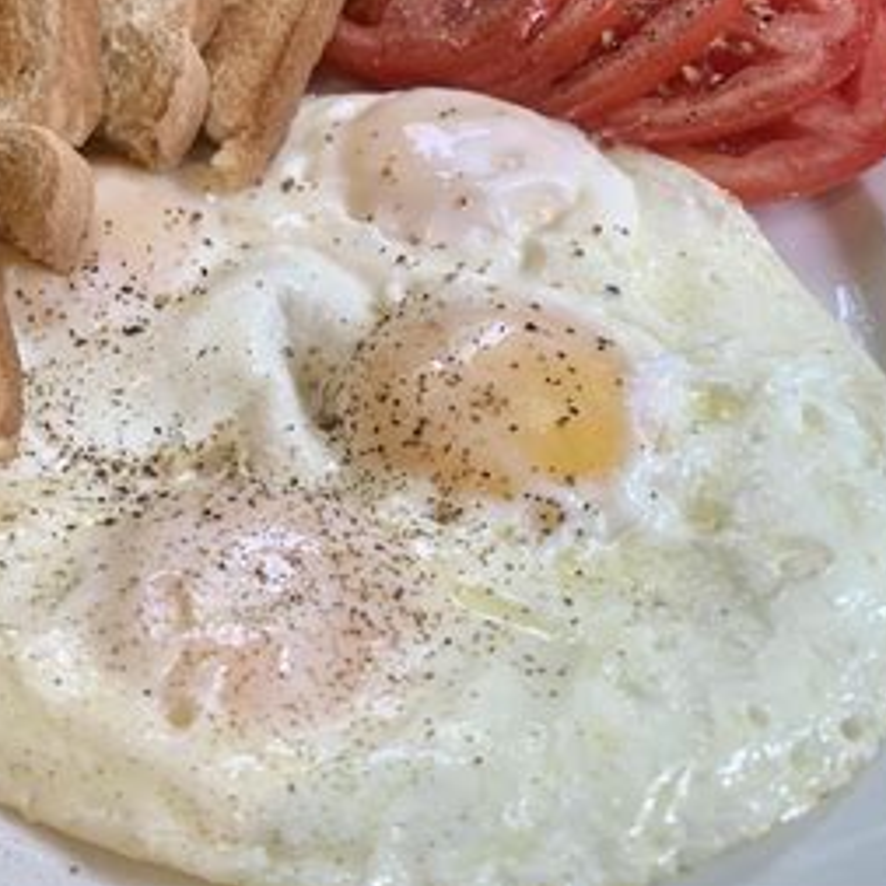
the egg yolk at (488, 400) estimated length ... 48 millimetres.
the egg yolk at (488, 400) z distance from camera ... 435 millimetres.
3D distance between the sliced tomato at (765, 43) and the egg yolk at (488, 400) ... 98 millimetres.
